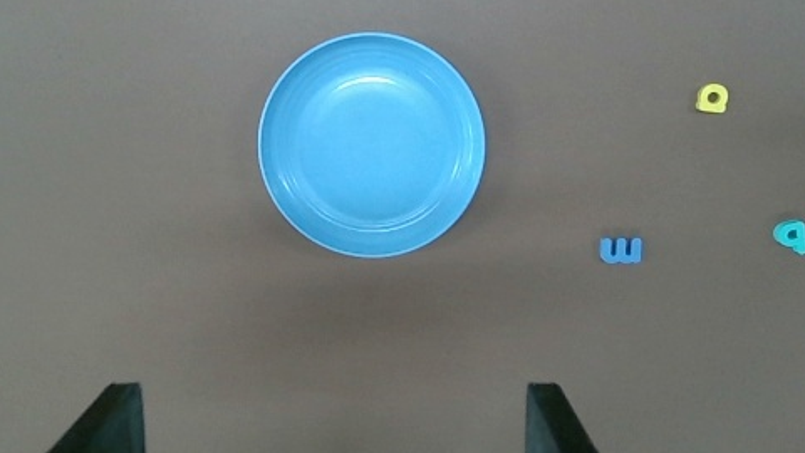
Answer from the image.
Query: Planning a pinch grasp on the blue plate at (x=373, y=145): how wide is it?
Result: ~198 millimetres
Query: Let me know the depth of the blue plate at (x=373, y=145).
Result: ~585 millimetres
